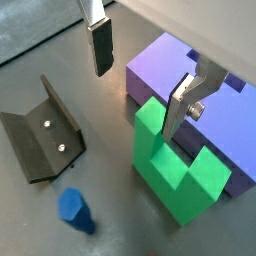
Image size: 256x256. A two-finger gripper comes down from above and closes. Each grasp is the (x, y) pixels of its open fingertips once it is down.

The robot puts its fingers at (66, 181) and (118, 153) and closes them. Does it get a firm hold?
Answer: No

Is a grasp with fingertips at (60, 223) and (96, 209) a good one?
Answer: Yes

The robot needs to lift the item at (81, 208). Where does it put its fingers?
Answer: [[61, 239], [93, 190]]

